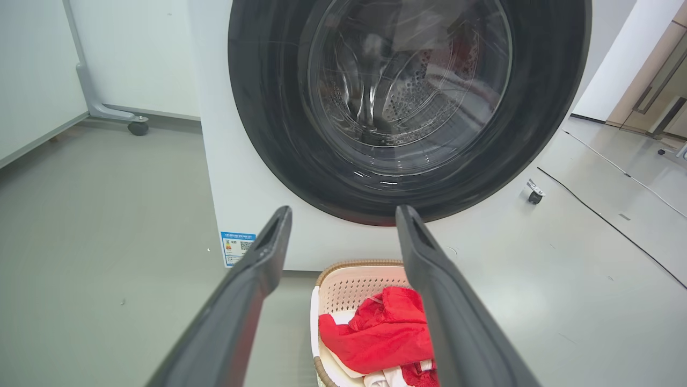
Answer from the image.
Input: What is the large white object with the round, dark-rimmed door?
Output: A washing machine
Input: what is distance of the basket at pixel (x=349, y=282) to the camera
Give it in millimeters.
Output: Around 546 millimeters.
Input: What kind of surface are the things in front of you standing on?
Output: They are standing on a smooth grey indoor floor.
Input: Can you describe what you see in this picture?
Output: A front-loading washing machine with a dark round door stands on a grey floor, with a basket of red and white laundry in front of it and my two gripper fingers reaching in from the bottom.
